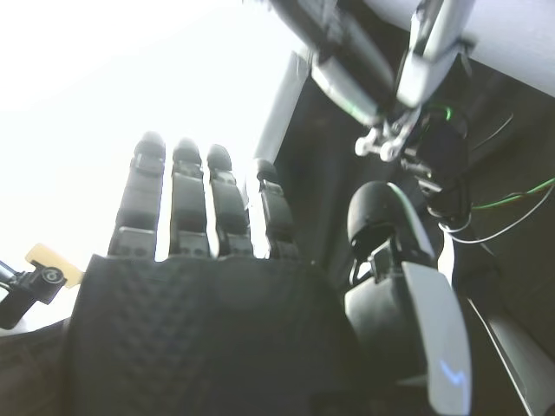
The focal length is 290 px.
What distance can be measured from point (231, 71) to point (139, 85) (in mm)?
158

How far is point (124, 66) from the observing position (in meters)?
0.430

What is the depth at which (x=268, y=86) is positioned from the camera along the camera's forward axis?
0.555 meters

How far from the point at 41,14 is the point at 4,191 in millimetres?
255

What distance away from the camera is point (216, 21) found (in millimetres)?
461

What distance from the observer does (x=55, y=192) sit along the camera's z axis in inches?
17.72

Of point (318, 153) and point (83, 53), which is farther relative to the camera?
point (318, 153)

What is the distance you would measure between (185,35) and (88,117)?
7.78 inches

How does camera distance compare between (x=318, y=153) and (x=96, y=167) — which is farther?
(x=318, y=153)

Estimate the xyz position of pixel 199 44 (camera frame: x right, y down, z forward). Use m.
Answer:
(-0.142, -0.302, 0.466)

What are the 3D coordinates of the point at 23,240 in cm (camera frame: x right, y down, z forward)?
(-42.6, 1.9, 45.4)

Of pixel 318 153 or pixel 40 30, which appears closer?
pixel 40 30

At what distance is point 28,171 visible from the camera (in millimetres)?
423

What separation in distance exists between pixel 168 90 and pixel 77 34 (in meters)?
0.136

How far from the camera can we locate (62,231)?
1.556ft

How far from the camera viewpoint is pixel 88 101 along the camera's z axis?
42.5 centimetres

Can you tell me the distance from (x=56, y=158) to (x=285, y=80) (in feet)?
1.381

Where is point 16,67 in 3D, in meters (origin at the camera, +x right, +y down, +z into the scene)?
(-0.360, -0.216, 0.367)

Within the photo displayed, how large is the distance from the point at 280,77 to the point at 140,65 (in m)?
0.251

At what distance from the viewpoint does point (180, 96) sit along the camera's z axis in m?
0.489

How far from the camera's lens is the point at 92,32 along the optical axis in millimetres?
391
